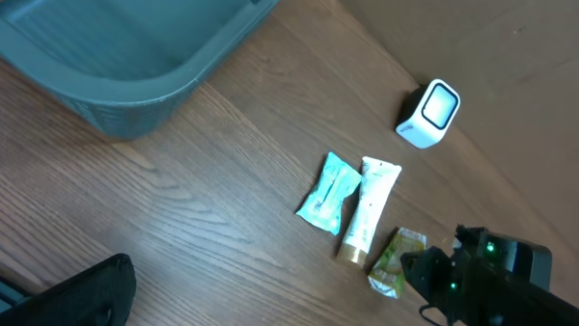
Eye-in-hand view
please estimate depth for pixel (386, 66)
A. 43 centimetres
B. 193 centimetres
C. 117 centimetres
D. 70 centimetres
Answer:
D. 70 centimetres
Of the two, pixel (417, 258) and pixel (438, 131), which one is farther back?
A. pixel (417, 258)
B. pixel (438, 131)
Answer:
B. pixel (438, 131)
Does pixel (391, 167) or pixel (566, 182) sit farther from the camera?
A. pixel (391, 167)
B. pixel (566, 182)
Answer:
B. pixel (566, 182)
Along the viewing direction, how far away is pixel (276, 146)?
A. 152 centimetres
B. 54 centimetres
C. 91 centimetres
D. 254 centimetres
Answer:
B. 54 centimetres
